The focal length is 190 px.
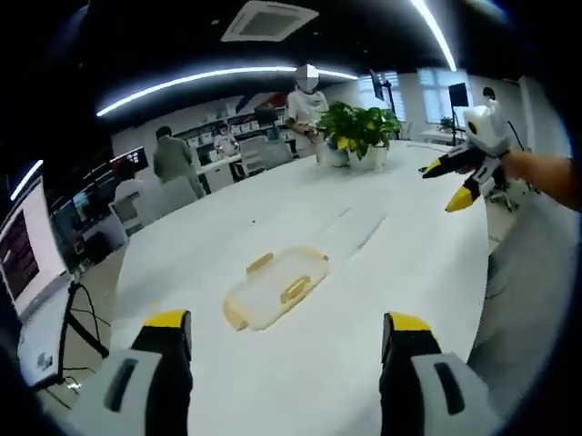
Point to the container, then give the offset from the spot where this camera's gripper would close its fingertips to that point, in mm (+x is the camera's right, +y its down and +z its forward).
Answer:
(275,288), offset (-19, 60, 197)

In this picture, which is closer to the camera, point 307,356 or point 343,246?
point 307,356

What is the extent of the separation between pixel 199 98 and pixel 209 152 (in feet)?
5.835

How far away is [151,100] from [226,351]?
18.785 feet

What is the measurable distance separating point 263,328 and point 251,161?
284.2 cm

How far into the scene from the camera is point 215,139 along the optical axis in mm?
4814

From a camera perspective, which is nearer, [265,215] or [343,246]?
[343,246]

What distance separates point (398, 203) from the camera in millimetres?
483

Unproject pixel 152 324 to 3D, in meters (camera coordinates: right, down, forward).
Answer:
(-0.071, 0.052, 0.072)

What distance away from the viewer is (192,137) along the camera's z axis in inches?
187.81

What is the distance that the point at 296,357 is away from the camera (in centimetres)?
20.2

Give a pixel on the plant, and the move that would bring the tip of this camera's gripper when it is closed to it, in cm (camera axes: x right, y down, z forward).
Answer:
[362, 130], offset (31.3, -44.7, 56.7)

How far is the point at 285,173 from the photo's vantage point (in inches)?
41.77

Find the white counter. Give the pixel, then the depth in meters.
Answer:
(364, 300), 0.255 meters

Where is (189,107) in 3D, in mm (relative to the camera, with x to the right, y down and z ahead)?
(-2986, -3555, 4451)

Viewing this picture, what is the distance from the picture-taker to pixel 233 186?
1.082m

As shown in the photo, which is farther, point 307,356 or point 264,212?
point 264,212

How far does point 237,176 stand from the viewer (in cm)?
312.3

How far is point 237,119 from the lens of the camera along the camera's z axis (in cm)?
540.4

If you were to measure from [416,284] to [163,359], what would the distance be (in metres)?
0.322
